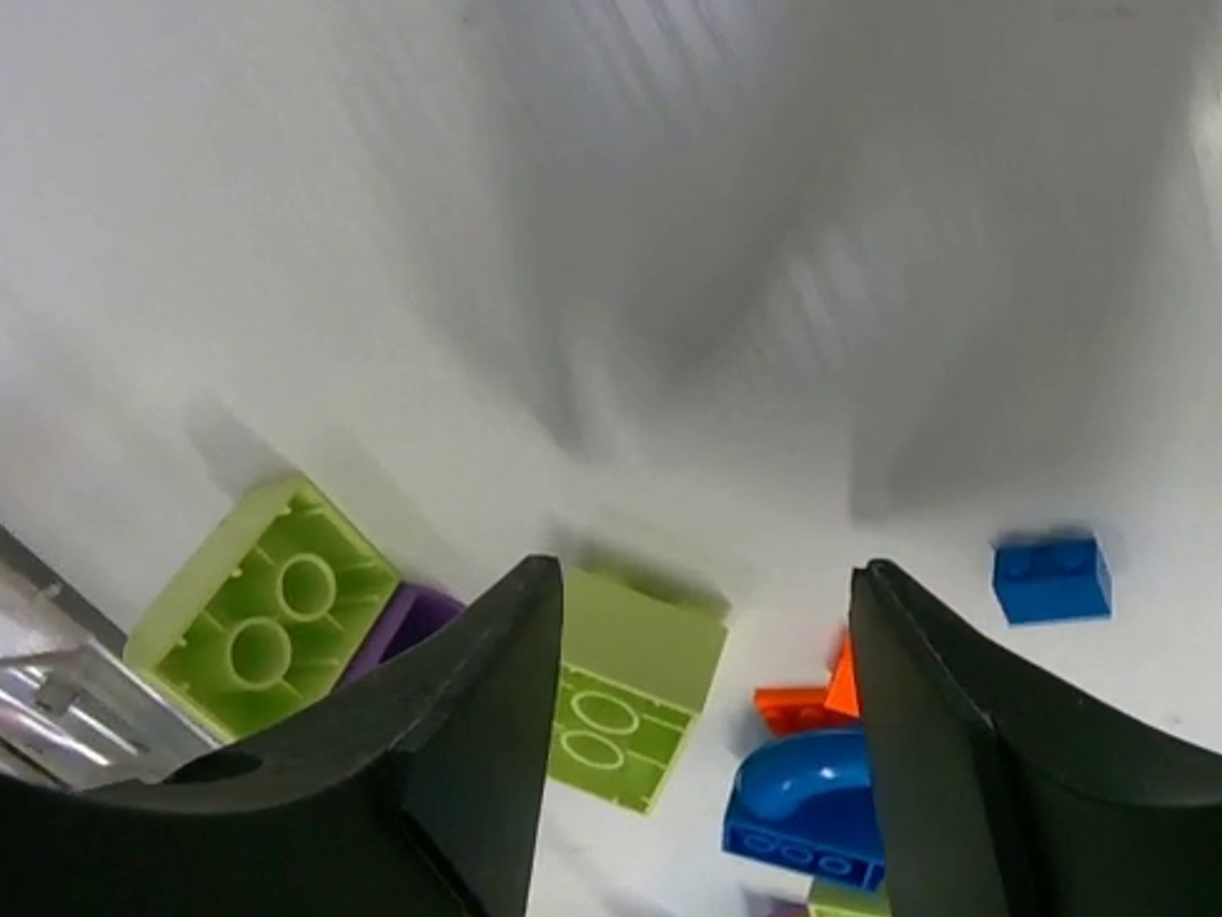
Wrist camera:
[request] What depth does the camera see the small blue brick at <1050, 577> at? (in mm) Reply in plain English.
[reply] The distance between the lens and the small blue brick at <1050, 577> is 148 millimeters.
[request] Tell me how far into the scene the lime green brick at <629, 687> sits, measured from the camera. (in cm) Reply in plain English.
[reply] Looking through the camera, the lime green brick at <629, 687> is about 17.1 centimeters away.
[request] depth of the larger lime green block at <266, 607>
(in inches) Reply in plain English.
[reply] From the lens, the larger lime green block at <266, 607> is about 7.3 inches away.
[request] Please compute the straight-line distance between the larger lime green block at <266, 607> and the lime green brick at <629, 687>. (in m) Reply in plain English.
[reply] The larger lime green block at <266, 607> and the lime green brick at <629, 687> are 0.073 meters apart.
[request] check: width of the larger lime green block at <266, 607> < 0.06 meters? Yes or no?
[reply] yes
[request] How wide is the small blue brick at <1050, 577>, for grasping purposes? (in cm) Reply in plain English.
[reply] The small blue brick at <1050, 577> has a width of 1.7 centimeters.
